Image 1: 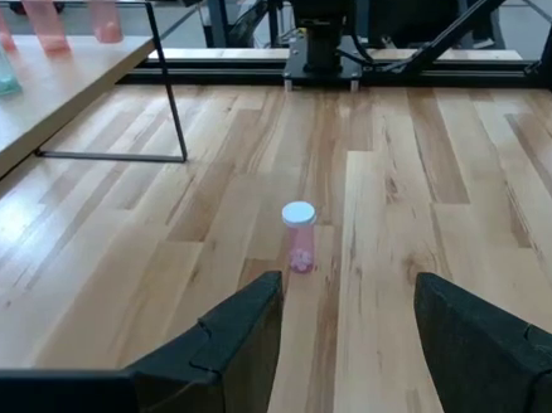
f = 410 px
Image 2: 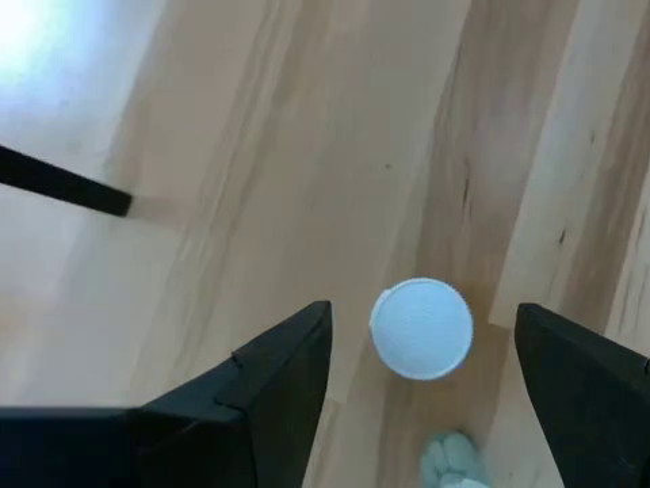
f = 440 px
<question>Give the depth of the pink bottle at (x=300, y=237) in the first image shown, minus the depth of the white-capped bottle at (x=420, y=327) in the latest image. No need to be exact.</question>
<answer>22 centimeters.</answer>
